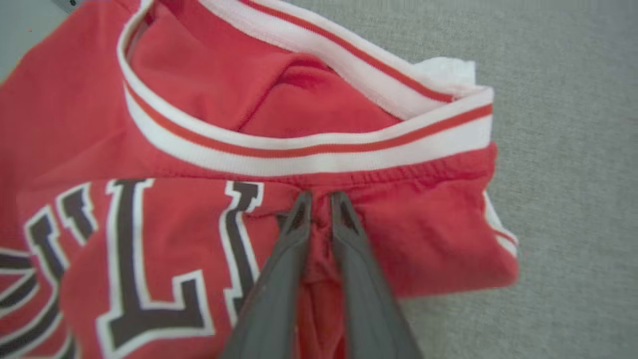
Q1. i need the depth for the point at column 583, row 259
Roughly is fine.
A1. 9 cm or so.

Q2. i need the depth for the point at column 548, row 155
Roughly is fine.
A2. 10 cm or so.

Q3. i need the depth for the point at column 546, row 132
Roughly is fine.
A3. 10 cm or so.

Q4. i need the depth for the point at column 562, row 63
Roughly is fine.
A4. 11 cm or so.

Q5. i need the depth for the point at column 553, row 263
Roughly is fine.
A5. 9 cm or so.

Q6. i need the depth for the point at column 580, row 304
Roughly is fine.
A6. 8 cm or so.

